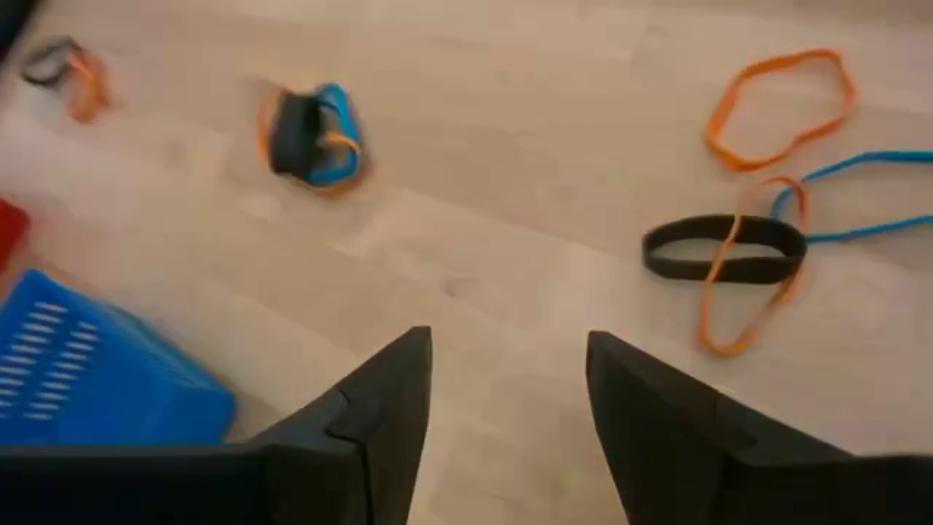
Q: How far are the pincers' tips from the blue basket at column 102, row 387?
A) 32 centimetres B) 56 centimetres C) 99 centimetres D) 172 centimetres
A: A) 32 centimetres
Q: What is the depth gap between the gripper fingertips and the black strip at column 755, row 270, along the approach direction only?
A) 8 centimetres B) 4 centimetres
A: A) 8 centimetres
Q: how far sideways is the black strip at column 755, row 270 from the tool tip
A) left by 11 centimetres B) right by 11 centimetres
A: B) right by 11 centimetres
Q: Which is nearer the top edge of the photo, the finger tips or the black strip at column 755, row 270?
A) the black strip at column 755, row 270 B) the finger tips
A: A) the black strip at column 755, row 270
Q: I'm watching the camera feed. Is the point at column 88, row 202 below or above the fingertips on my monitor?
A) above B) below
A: A) above
